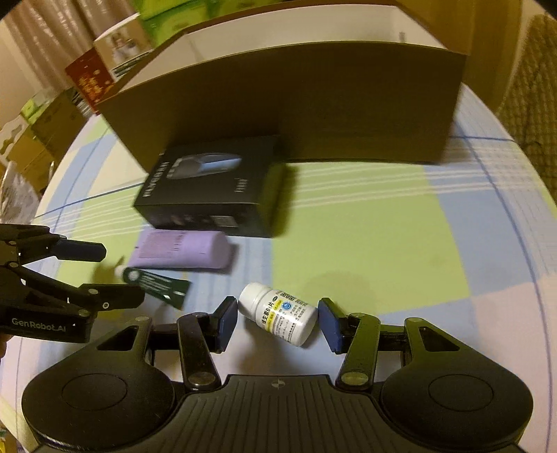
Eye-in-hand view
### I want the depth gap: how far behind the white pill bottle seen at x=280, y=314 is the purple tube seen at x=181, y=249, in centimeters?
5.8 cm.

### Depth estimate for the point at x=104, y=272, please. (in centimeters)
23.2 cm.

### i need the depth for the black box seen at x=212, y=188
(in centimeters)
19.2 cm.

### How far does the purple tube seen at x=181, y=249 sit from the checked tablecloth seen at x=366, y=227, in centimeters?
14.5 cm.

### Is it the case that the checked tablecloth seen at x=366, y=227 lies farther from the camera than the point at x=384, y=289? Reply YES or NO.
YES.

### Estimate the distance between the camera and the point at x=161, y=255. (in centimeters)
19.9 cm.

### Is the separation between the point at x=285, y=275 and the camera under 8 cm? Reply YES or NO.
NO.

